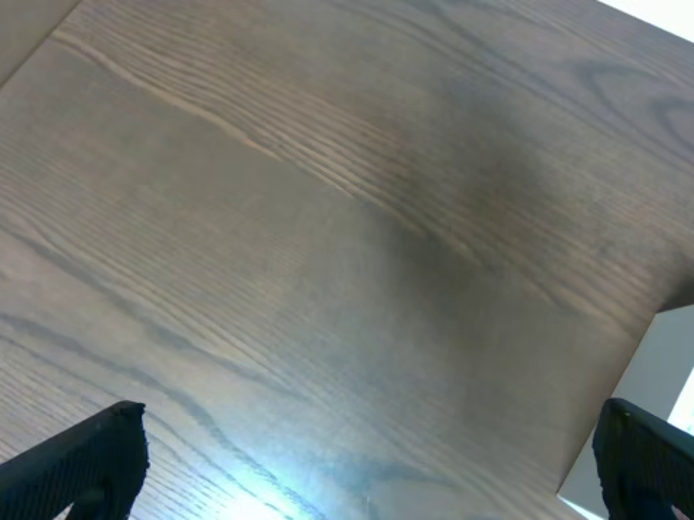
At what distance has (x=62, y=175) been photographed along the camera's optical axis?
45.9cm

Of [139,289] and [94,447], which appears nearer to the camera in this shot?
[94,447]

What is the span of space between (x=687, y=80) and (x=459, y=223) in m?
0.309

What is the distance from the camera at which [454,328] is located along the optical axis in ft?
1.383

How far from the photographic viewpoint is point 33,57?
19.40 inches

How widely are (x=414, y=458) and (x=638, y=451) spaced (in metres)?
0.346

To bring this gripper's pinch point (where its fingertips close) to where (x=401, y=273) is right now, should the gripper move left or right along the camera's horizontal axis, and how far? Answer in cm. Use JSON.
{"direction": "right", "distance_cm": 4.9}

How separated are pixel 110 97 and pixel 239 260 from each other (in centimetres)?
22.2

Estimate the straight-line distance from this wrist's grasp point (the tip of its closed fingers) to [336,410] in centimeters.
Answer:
32.3

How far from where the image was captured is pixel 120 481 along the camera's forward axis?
3.55 inches

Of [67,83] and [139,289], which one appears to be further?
[67,83]

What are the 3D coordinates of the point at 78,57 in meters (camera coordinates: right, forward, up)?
(-0.279, 0.493, 0.211)

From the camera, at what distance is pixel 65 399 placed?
1.330 feet

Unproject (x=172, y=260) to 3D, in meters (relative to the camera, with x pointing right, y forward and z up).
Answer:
(-0.160, 0.437, -0.001)

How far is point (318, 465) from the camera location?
0.392 metres

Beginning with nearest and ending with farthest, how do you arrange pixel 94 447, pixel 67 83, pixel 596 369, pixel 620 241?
1. pixel 94 447
2. pixel 596 369
3. pixel 620 241
4. pixel 67 83

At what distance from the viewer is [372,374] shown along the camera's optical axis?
1.348 feet

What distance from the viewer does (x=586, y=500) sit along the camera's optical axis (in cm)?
35.3

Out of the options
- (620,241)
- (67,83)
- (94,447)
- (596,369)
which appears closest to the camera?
(94,447)

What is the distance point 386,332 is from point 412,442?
0.095 m

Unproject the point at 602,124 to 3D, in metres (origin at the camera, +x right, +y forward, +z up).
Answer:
(0.265, 0.476, 0.140)

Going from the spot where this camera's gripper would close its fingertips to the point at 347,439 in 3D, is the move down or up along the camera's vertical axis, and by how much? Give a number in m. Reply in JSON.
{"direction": "down", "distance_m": 0.119}

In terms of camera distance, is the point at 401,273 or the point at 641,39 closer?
the point at 401,273

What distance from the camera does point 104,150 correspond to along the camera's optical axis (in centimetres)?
46.5

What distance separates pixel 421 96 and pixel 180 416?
38.3 centimetres

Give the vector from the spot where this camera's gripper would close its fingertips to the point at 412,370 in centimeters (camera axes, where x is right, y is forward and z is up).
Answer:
(5.6, 31.7, -6.4)

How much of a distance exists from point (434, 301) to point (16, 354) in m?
0.372
